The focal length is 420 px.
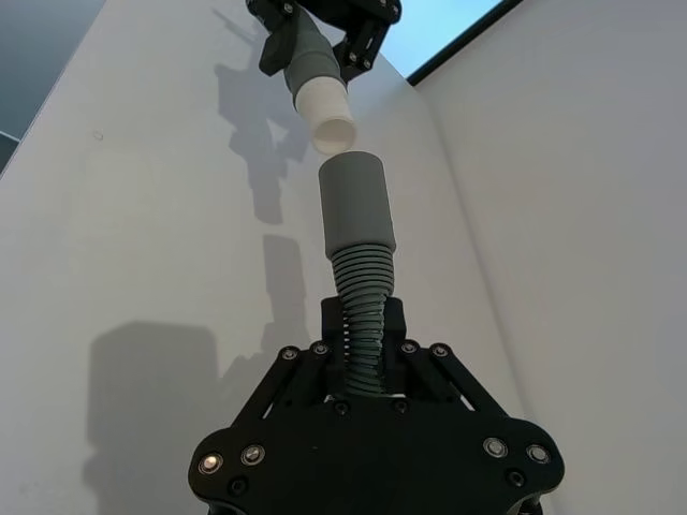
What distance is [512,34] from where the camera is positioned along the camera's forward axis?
0.731 meters

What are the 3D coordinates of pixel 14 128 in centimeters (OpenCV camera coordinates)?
(-77.2, -30.1, 97.3)

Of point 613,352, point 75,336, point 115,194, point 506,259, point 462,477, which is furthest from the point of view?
point 506,259

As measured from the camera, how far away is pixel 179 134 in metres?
0.276

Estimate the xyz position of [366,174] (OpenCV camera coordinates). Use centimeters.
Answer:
(0.9, -3.4, 17.5)

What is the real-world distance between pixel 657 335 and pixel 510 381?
16.3 cm

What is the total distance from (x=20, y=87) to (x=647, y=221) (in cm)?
116.2

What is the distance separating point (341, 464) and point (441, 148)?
2.287ft

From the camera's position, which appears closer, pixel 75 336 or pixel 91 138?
pixel 75 336

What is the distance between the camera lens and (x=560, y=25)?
66.9 centimetres

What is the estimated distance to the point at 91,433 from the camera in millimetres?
159

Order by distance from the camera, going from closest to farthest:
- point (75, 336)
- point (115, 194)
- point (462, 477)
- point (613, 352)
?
1. point (462, 477)
2. point (75, 336)
3. point (115, 194)
4. point (613, 352)

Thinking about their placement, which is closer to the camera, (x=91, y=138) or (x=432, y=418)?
(x=432, y=418)

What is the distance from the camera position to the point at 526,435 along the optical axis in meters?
0.110

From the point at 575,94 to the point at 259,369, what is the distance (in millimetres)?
621

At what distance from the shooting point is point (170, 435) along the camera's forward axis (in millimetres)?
180

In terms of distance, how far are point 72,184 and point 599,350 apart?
1.703 ft

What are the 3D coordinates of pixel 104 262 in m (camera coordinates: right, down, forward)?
(-0.115, 0.002, 0.200)

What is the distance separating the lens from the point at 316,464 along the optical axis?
0.102 metres

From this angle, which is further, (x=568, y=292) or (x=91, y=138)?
(x=568, y=292)

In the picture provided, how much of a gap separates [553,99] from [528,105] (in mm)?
38

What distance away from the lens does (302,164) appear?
0.365 m

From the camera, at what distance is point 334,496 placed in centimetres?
9.8
